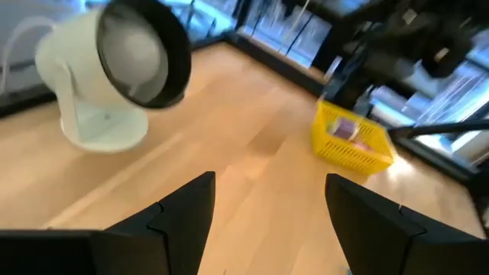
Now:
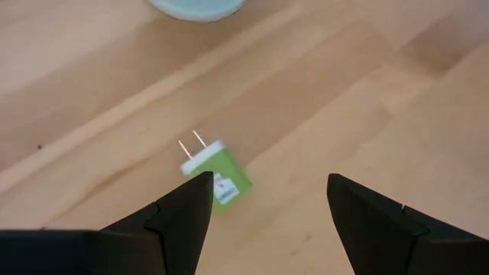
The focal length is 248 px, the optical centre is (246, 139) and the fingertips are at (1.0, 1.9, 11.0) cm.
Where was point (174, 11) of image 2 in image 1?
[96, 148]
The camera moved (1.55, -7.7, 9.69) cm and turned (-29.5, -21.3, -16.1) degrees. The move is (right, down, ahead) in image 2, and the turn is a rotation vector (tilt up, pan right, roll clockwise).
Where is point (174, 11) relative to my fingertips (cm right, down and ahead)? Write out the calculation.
Same point in image 1: (96, 148)
Lens distortion: small
Without the rotation = (96, 148) rotated by (29.5, 21.3, 16.1) degrees = (212, -13)
Shift in x = 212 - 174 = 38 px
Pixels from centre = 212 - 246 = -34 px
Depth = (focal length * move right - pixels from centre * move ahead) / shift = (248 * 1.55 - (-34) * 9.69) / 38 = (384.4 - (-329.46)) / 38 = 713.86 / 38 = 18.8 cm
Right of the camera ≈ -5.5 cm
Down from the camera ≈ -9.9 cm
From the fingertips = (right, down, depth) - fingertips = (-5.5, -9.9, 18.8) - (1.0, 1.9, 11.0) = (-6.5, -11.8, 7.8) cm
Between the fingers? no
